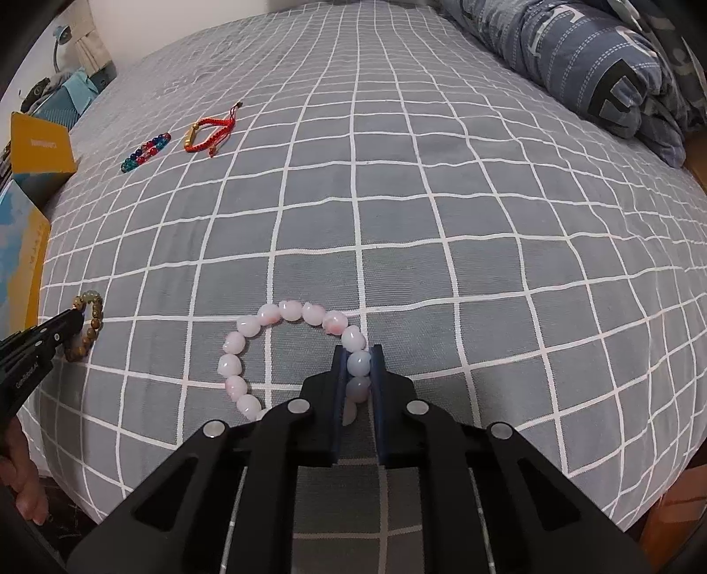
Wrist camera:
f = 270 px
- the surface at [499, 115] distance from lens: 8.5 inches.
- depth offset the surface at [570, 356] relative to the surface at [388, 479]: 0.8 inches.
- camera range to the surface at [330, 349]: 5.0 inches.
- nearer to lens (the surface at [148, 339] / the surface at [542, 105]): The surface at [148, 339].
